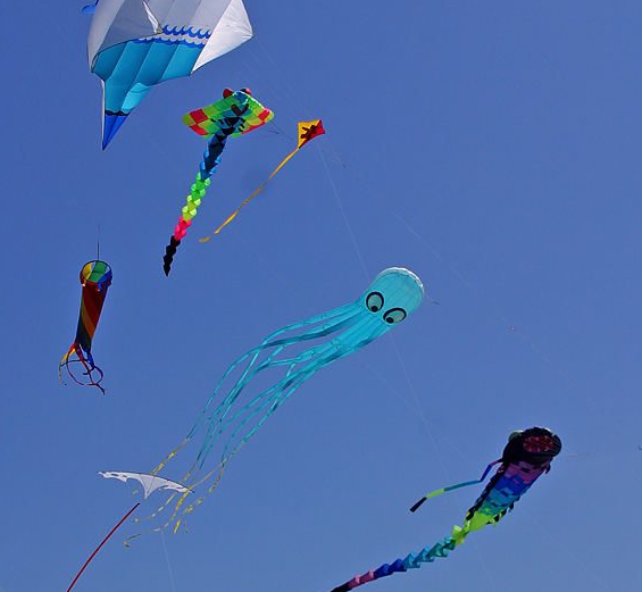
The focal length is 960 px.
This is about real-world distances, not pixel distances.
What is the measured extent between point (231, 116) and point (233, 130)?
1.01ft

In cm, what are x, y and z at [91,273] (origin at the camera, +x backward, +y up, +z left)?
(-2170, 52, 525)

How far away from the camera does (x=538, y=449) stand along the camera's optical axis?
1657 cm

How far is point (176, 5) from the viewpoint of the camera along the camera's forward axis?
1939 cm

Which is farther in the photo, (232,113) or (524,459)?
(232,113)

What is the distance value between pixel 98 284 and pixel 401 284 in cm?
799

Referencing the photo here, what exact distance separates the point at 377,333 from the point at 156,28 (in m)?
7.63

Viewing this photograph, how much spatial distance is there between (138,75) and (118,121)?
1090 millimetres

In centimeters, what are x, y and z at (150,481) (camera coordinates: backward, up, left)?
(-2009, -391, 359)

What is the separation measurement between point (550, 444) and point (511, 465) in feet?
2.49

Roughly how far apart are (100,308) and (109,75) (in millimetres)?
5242

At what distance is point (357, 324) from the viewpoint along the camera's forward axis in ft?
57.1

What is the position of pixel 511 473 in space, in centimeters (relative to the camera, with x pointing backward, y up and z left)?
(-1687, -308, -332)

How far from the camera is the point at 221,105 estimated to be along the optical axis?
1961 cm

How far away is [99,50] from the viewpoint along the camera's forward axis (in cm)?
1948

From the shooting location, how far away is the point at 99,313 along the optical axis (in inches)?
850

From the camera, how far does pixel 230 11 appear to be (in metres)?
20.4

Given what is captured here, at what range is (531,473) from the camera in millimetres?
16839

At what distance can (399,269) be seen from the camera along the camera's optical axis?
56.3 ft
